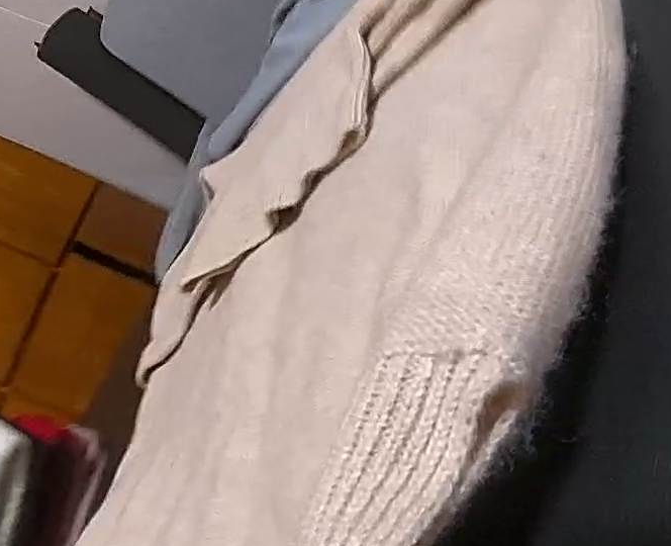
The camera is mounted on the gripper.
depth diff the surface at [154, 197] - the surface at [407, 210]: 152.9cm.
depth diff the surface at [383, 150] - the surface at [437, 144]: 5.1cm.
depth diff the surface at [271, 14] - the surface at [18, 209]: -34.6cm.
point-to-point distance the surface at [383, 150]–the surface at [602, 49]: 13.9cm.
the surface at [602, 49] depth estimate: 16.8cm.
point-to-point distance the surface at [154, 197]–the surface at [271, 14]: 81.6cm.
